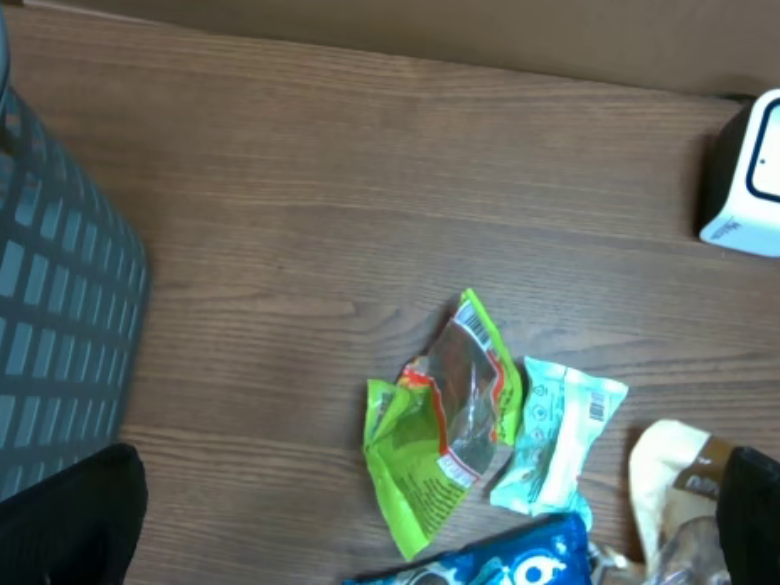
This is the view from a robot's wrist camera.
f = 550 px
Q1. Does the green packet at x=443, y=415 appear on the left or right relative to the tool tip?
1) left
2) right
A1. 2) right

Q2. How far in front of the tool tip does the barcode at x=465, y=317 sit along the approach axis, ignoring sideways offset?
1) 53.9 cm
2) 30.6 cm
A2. 2) 30.6 cm

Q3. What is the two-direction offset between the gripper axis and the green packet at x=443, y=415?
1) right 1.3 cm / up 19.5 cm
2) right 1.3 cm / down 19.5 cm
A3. 2) right 1.3 cm / down 19.5 cm

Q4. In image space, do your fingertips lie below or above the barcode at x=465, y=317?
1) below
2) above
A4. 1) below

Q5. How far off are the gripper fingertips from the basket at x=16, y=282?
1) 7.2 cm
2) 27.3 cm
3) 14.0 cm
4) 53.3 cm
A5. 2) 27.3 cm

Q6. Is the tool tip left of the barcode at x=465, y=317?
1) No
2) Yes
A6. 2) Yes

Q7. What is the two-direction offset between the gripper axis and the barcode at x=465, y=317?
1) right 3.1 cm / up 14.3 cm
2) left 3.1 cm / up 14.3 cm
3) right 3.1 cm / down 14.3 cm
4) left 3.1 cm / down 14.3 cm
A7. 3) right 3.1 cm / down 14.3 cm

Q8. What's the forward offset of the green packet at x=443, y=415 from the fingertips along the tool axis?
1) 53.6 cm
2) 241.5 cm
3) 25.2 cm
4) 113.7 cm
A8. 3) 25.2 cm

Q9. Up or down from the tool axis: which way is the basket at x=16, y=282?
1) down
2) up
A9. 1) down

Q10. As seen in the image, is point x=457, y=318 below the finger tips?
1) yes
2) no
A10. 2) no

